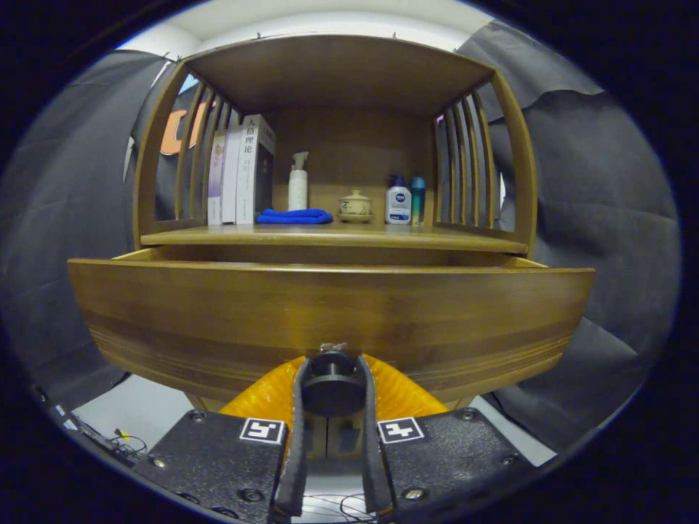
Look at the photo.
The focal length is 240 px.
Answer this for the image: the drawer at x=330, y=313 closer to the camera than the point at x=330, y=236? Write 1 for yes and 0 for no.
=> 1
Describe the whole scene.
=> A fisheye view shows a wooden cabinet with slatted sides and an open drawer, with a gripper in front of it. On the shelf above the drawer are upright books, a white pump bottle, a folded blue cloth, a small lidded pot and two more bottles. Dark fabric hangs on both sides.
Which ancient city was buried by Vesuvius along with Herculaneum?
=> Pompeii was buried by the eruption of Vesuvius in AD 79.
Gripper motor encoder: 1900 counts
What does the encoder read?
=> 1900 counts
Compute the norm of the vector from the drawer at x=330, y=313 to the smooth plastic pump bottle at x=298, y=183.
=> 17.8 in
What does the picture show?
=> A two-fingered gripper is in front of an open wooden drawer, below a shelf holding books, bottles, a blue cloth and a small lidded pot.
